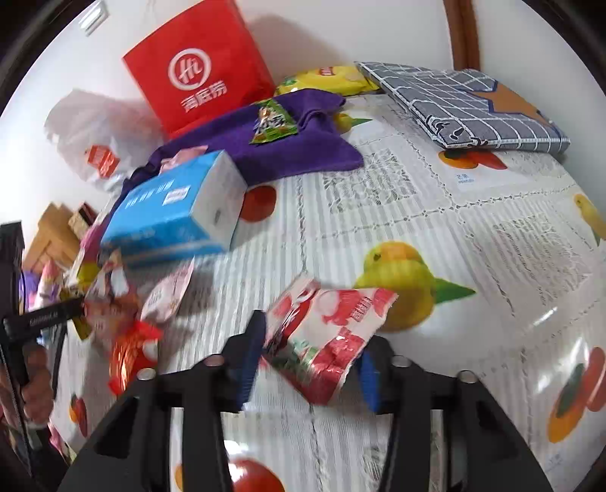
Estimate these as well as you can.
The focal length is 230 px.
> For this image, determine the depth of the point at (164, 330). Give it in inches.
It's roughly 6 inches from the lens.
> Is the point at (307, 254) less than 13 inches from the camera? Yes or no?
Yes.
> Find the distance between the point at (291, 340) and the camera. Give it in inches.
Estimated at 4 inches.
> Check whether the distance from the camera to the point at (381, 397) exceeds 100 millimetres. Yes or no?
No.
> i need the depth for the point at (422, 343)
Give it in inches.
Maybe 4 inches.
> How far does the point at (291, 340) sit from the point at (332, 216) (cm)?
Somewhere around 11 centimetres.
